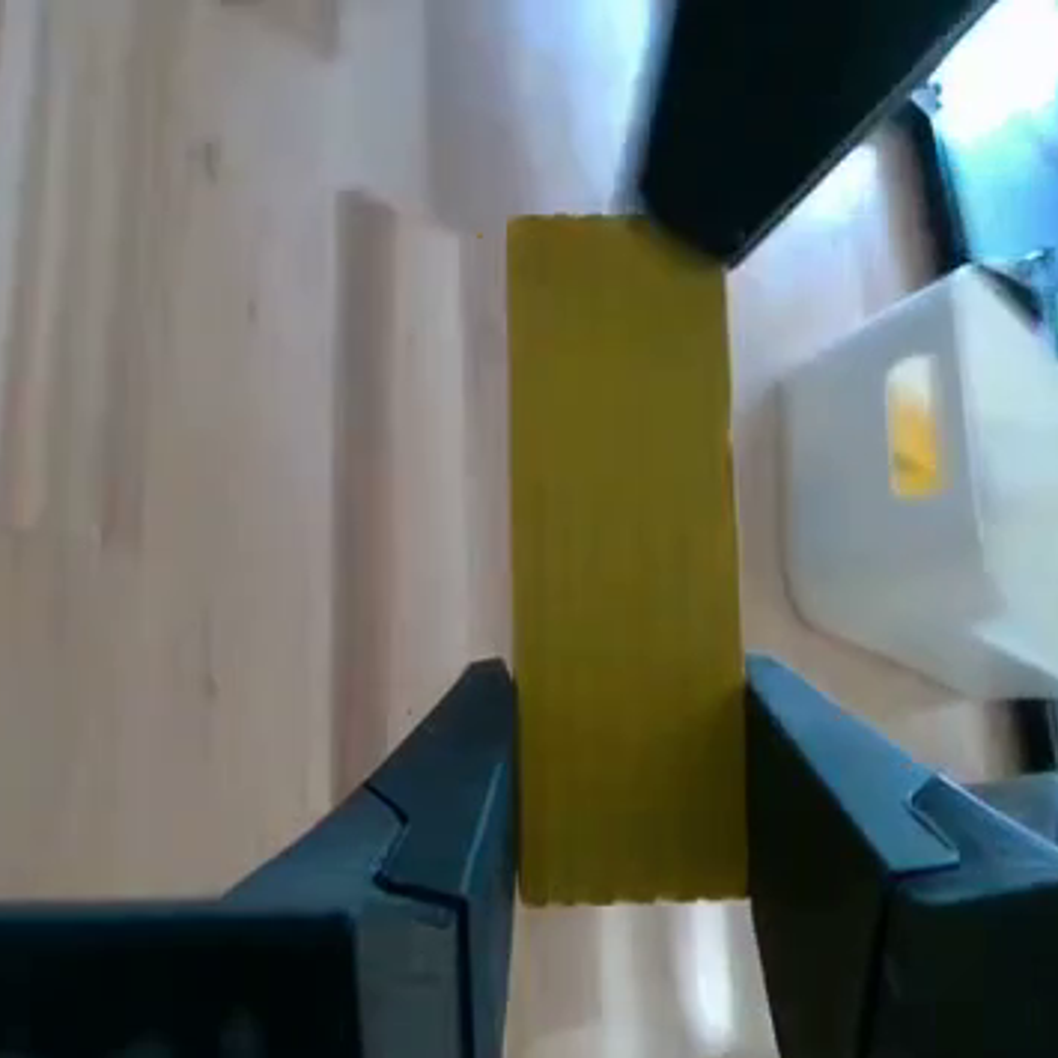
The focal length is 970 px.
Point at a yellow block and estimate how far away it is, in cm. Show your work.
Position in the image: (630, 657)
Edge pixels: (615, 219), (636, 898)
Apparent size = sqrt((636 - 615)^2 + (898 - 219)^2) = 679 px
Actual size ≈ 6.5 cm
Depth = focal length * actual size / apparent size = 970 * 6.5 / 679 = 9.3 cm
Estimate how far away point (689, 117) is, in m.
0.090
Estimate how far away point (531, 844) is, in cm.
8.8
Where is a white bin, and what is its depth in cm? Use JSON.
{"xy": [961, 463], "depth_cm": 33.7}
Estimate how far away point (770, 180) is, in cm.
9.1
